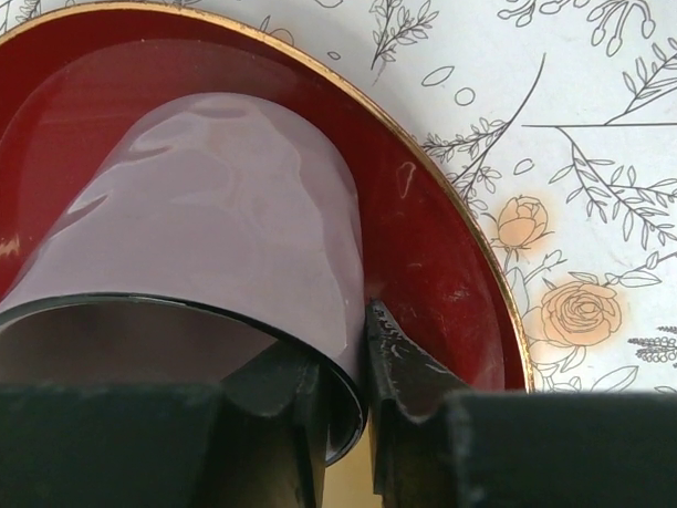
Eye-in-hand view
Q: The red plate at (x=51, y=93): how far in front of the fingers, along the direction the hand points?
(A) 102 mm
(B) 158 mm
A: (A) 102 mm
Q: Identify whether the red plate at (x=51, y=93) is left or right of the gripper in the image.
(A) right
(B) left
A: (B) left
